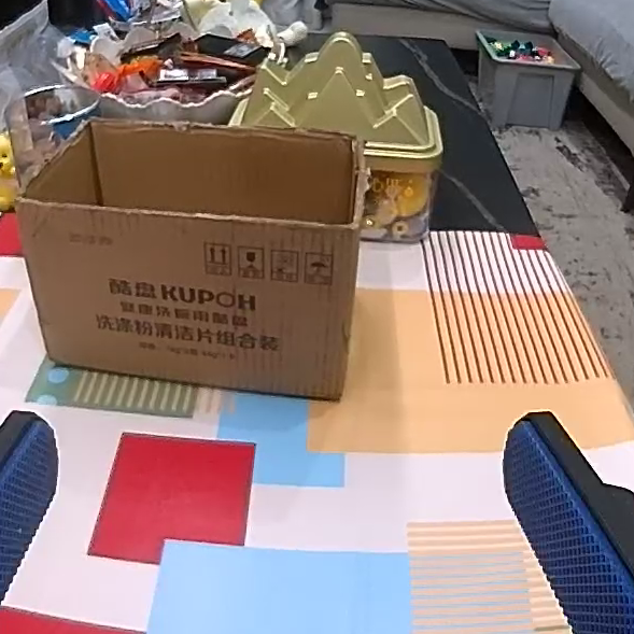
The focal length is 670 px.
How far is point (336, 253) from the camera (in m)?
0.40
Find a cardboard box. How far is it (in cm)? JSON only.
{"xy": [196, 255], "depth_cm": 41.8}
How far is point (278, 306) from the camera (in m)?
0.43
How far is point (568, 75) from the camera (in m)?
1.75
